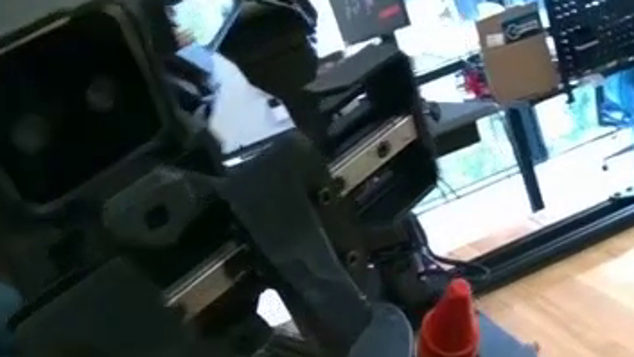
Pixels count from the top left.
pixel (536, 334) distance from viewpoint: 56.5 cm
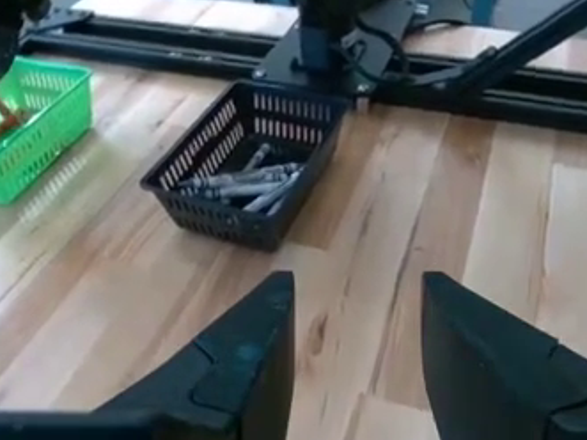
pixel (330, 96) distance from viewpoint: 48.7 cm
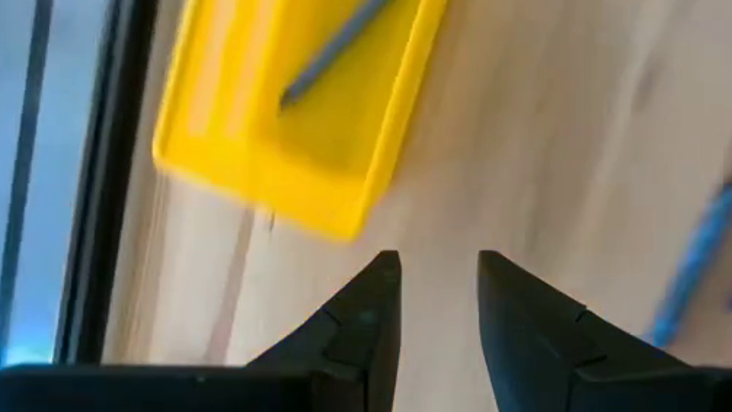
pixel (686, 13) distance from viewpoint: 19.2 cm
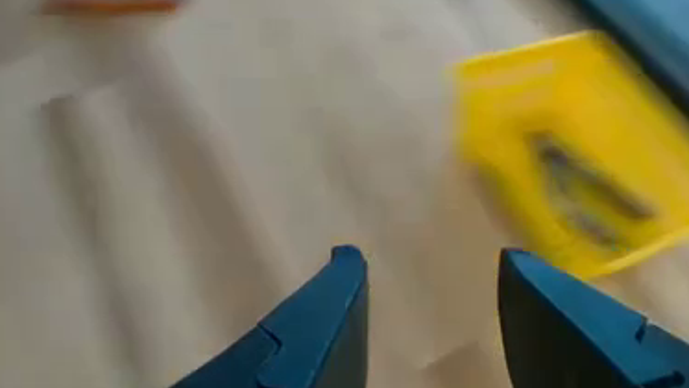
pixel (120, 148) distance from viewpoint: 36.8 cm
